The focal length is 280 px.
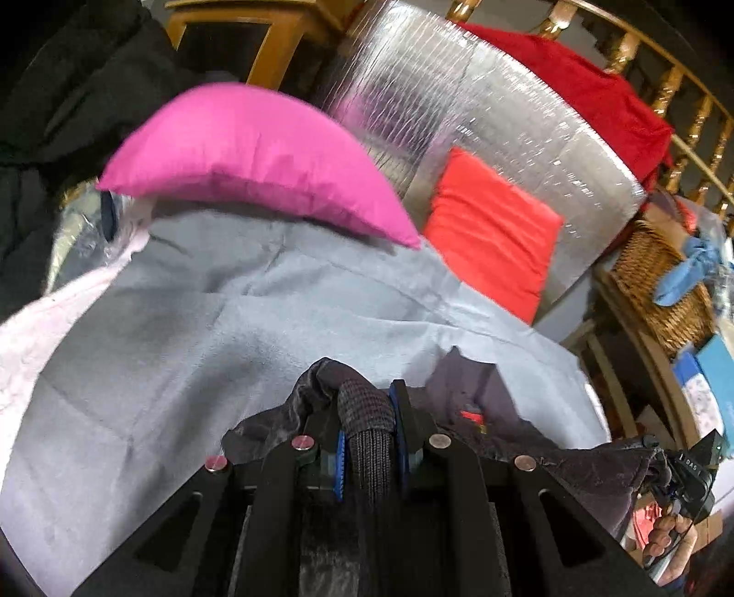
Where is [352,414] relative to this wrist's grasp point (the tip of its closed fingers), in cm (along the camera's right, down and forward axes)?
(-0.5, 0.4, -2.9)

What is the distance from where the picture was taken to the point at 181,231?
27.7 centimetres

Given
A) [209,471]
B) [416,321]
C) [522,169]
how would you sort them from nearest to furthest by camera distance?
[209,471] < [416,321] < [522,169]

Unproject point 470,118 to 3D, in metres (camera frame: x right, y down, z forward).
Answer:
(0.245, -0.460, 0.515)

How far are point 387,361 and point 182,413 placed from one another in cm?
24.4

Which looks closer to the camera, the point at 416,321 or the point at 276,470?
the point at 276,470

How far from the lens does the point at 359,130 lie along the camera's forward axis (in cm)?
57.2

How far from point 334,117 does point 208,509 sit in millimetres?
725

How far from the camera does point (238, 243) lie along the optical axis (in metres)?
0.302

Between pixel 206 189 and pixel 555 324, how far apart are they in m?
1.087

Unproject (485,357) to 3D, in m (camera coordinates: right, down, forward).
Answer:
(0.207, 0.076, 0.460)

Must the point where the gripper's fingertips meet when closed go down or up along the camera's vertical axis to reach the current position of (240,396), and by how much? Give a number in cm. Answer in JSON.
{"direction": "down", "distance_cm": 4.7}

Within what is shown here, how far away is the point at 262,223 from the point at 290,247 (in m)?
0.047

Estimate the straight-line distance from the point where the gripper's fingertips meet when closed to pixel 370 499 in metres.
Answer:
0.063

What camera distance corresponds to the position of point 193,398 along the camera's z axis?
0.225 metres

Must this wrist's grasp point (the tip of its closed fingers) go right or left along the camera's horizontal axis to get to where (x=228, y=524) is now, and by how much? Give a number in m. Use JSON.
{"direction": "left", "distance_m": 0.035}

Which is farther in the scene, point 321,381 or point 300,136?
point 300,136

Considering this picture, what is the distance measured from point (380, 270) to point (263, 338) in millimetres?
179

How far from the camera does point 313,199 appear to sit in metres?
0.276

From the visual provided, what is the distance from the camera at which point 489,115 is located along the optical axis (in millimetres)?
501

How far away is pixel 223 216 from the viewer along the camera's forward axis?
0.300 metres

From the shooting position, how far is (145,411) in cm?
19.2

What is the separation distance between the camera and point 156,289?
25.5cm

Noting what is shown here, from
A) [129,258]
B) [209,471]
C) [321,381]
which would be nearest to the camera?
[209,471]

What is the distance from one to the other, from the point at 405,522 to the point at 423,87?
2.357ft

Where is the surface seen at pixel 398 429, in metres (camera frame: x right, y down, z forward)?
(0.011, 0.040, 0.090)
